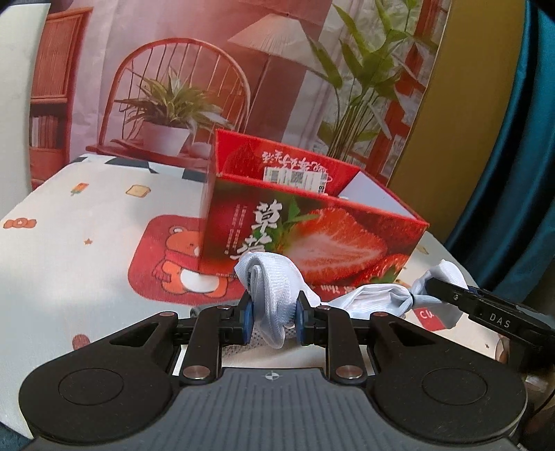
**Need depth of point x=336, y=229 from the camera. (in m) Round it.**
0.30

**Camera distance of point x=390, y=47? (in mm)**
562

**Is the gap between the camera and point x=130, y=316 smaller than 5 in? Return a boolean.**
False

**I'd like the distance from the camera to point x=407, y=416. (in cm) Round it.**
4

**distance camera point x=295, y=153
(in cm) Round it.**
47

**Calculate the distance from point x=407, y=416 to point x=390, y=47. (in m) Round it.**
0.85

